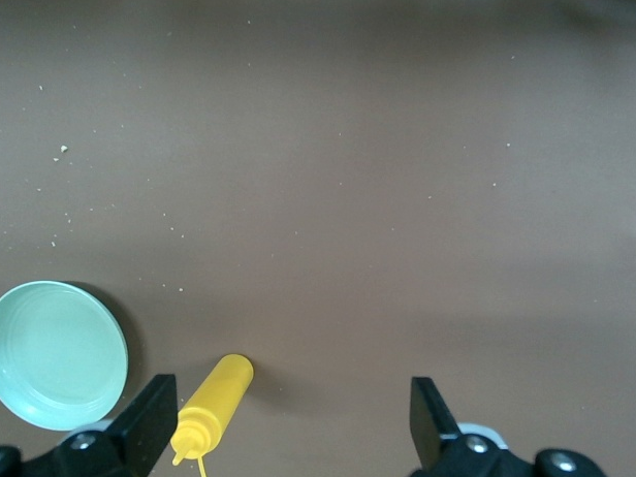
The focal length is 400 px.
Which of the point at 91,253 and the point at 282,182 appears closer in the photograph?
the point at 282,182

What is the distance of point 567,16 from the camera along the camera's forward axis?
1.371ft

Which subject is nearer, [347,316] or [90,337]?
[347,316]

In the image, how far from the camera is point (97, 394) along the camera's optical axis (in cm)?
52.5

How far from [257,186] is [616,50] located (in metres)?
0.42

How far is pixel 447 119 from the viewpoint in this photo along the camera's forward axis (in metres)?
0.44

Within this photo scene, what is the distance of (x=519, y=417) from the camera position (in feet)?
1.54

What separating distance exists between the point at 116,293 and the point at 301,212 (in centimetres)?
26.4

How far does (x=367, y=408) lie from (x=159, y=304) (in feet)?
0.95

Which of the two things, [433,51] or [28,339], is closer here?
[433,51]

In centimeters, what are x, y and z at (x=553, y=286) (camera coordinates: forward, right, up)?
(44.8, 26.9, -5.5)

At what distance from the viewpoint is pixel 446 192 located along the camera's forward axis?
1.480 ft

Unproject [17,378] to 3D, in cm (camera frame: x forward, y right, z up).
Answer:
(53.4, -40.2, -18.7)

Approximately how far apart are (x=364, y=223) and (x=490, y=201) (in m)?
0.14

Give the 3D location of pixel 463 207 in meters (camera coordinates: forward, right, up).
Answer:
(0.451, 0.165, 0.036)

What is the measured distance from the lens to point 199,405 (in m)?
0.39

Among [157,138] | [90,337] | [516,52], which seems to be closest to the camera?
[516,52]

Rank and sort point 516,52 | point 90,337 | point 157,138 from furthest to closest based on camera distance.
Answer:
point 90,337 > point 157,138 > point 516,52

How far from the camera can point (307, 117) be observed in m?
0.46

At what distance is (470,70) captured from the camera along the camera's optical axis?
43.5 cm

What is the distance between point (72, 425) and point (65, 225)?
260 millimetres

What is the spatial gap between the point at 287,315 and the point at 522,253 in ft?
0.93

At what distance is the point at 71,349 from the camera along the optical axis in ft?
1.72
